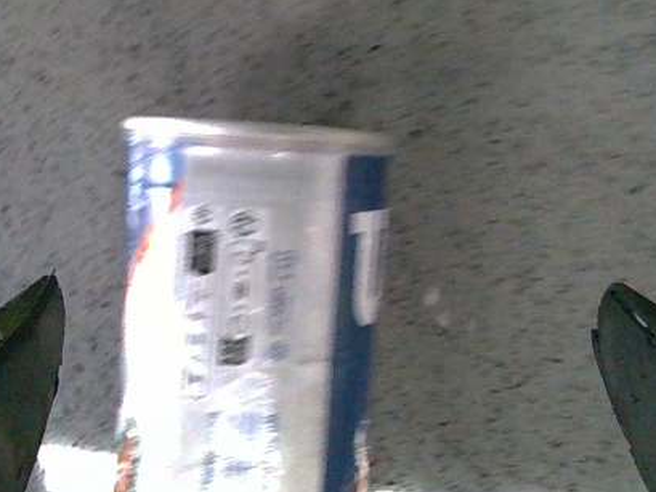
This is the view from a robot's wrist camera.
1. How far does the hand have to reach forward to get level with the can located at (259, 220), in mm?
roughly 51 mm
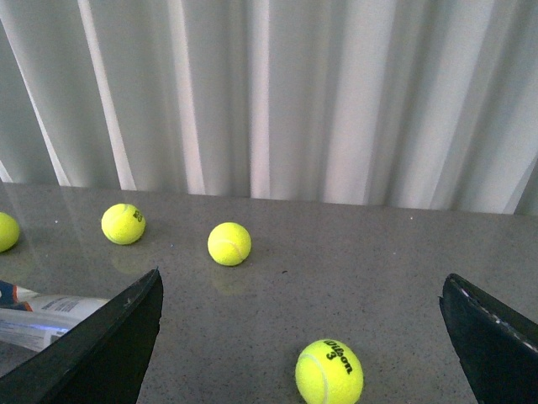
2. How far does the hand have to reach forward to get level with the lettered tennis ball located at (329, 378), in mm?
roughly 109 mm
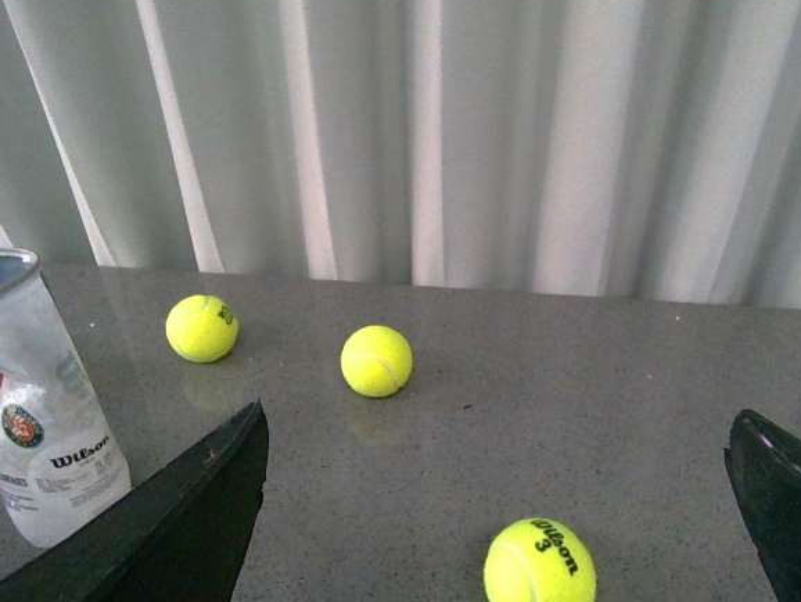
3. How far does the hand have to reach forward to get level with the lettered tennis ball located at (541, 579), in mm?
roughly 110 mm
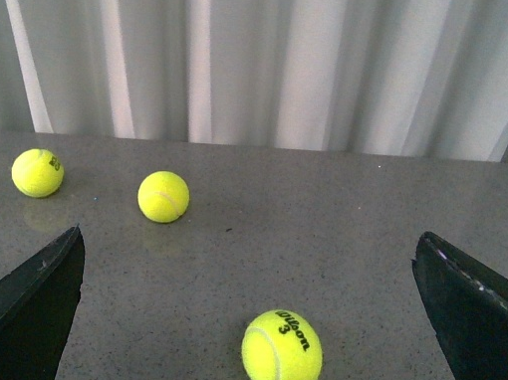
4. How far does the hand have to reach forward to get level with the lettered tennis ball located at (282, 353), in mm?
roughly 109 mm
